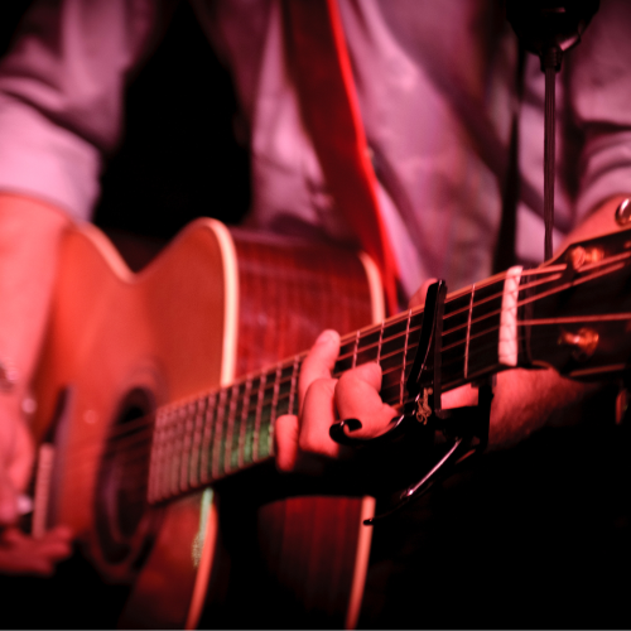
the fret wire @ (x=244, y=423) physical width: 0.2 cm
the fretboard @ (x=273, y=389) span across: 5.4 cm
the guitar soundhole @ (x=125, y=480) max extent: 11.1 cm
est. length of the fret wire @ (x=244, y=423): 4.8 cm
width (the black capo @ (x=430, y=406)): 8.9 cm
